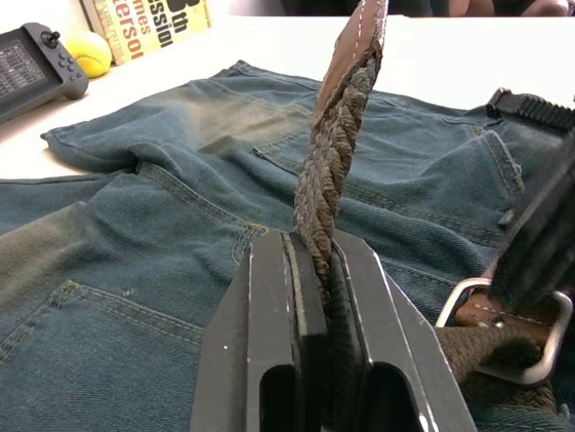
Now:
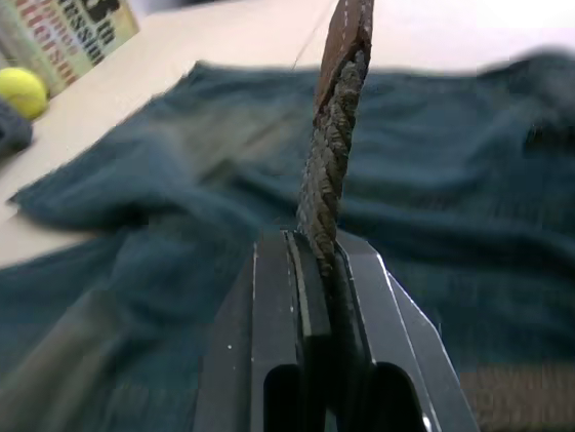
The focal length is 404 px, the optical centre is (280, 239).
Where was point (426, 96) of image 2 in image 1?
[419, 123]
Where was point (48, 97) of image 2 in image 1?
[112, 64]
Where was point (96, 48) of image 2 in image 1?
[168, 33]
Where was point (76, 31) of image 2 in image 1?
[153, 14]
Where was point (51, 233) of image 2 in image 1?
[68, 165]
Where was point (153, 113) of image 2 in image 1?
[183, 91]
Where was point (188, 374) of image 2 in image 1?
[121, 284]
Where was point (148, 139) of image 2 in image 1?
[173, 110]
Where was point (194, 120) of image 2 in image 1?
[218, 104]
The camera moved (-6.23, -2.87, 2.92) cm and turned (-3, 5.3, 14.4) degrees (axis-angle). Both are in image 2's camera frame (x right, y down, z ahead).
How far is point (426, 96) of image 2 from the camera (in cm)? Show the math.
Match in image 1: (419, 123)
Lens distortion: small
Without the rotation = (419, 123) rotated by (3, -5.3, -14.4) degrees = (346, 77)
Disparity in x = 346 − 426 = -80 px
Pixels from centre = 346 − 280 = 66 px
Depth = (focal length × move right − pixels from centre × move ahead) / disparity = (404 × (-6.23) − 66 × 2.92) / (-80) = (-2516.92 − 192.72) / (-80) = -2709.64 / (-80) = 33.9 cm
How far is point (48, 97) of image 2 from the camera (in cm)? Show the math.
Match in image 1: (112, 64)
Lens distortion: small
Without the rotation = (112, 64) rotated by (3, -5.3, -14.4) degrees = (17, 85)
Disparity in x = 17 − 48 = -31 px
Pixels from centre = 17 − 280 = -263 px
Depth = (focal length × move right − pixels from centre × move ahead) / disparity = (404 × (-6.23) − (-263) × 2.92) / (-31) = (-2516.92 − (-767.96)) / (-31) = -1748.96 / (-31) = 56.4 cm
